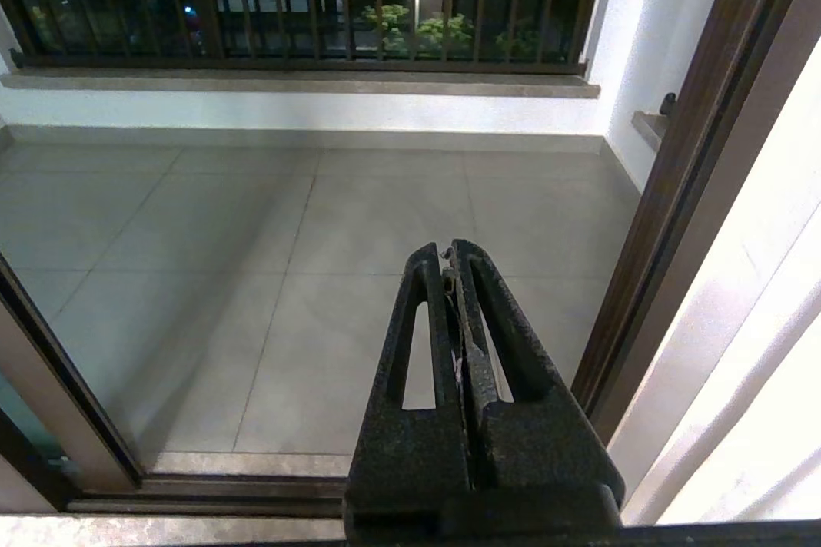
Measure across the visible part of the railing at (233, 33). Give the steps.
True size ≈ 231.5 cm
Edge pixels: (15, 33), (586, 33)
Size in the image = 586 - 15 = 571 px
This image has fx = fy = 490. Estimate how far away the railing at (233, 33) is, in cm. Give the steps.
Distance from the camera = focal length · true size / size in the image = 490 · 231.5 / 571 = 198.7 cm
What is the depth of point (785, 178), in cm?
49.8
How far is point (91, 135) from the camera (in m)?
1.941
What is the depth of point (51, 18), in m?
1.978
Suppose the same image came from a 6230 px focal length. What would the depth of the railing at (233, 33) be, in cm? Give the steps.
Distance from the camera = focal length · true size / size in the image = 6230 · 231.5 / 571 = 2525.8 cm
